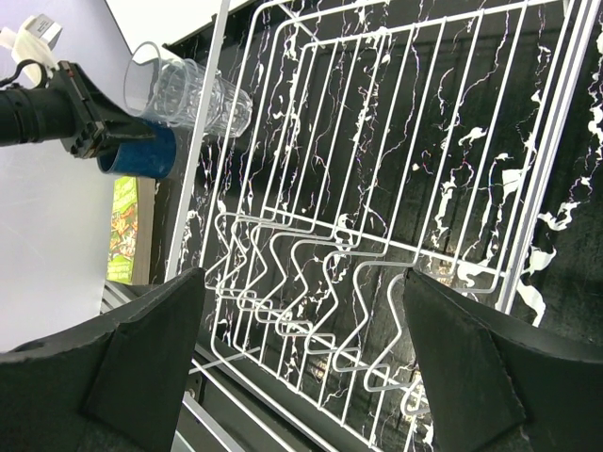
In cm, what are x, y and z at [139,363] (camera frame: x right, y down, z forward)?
(-4.2, 3.4, 9.2)

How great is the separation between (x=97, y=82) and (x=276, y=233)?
0.52 meters

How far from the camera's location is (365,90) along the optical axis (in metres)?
0.37

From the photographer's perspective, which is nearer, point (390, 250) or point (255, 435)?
point (390, 250)

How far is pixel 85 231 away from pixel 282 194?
0.51m

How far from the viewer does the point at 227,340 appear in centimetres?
48.5

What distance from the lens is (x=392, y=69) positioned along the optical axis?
354 mm

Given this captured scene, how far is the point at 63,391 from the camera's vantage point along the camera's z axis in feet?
0.21

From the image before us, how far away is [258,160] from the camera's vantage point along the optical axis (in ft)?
1.56

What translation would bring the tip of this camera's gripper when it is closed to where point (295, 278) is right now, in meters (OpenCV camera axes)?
(-0.009, 0.035, 0.265)

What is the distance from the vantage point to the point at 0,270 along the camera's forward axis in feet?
2.13

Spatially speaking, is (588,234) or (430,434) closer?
(588,234)

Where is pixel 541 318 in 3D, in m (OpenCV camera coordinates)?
(0.165, 0.062, 0.255)

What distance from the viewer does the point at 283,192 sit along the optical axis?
43.9 centimetres

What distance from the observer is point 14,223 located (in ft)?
2.12

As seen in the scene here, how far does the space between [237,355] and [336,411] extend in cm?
15.1

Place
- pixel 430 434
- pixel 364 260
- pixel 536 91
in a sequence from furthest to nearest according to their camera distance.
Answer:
pixel 364 260 > pixel 430 434 > pixel 536 91

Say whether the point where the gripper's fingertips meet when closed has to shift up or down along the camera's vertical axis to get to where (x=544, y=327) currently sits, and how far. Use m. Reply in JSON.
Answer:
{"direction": "down", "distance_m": 0.048}

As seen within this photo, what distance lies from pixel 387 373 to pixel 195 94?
1.186 feet

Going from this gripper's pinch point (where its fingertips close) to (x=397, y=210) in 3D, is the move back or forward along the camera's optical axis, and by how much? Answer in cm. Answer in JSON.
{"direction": "forward", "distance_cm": 18.7}

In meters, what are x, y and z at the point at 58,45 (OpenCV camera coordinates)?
(-0.429, -0.322, 0.636)

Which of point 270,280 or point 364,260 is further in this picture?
point 270,280

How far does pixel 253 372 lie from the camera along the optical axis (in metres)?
0.44

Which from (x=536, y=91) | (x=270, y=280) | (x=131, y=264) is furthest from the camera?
(x=131, y=264)

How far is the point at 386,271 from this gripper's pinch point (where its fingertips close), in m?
0.21

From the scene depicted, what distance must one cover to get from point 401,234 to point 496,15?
0.19 meters

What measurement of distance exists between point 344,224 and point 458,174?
0.12 m
